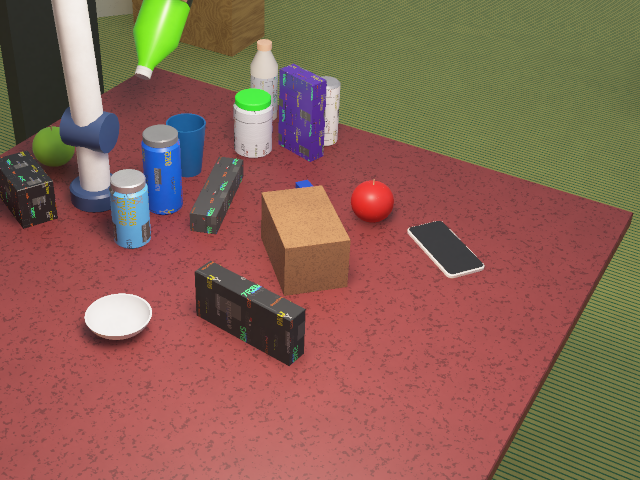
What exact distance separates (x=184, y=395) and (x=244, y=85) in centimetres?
258.3

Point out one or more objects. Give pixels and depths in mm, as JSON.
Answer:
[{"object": "phone", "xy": [445, 249], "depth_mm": 1710}]

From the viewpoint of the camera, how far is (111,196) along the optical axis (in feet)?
5.363

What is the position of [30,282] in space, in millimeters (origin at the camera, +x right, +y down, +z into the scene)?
(-468, 69, 1603)

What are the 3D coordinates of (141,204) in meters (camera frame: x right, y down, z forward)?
(-0.296, -0.059, 1.641)

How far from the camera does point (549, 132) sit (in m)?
3.647

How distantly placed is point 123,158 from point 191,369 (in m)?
0.620

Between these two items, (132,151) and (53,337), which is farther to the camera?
(132,151)

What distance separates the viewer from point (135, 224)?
65.15 inches

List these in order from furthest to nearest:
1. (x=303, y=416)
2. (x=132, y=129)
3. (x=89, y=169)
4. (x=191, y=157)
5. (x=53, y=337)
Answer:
(x=132, y=129), (x=191, y=157), (x=89, y=169), (x=53, y=337), (x=303, y=416)

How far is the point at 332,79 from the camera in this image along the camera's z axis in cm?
194.4

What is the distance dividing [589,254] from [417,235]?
301 millimetres

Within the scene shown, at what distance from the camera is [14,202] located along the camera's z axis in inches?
67.60

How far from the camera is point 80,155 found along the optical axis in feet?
5.669

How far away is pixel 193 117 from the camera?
1.872 metres

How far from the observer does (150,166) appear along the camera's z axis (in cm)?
171.3

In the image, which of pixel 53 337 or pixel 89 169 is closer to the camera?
pixel 53 337

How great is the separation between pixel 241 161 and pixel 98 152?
0.275 meters
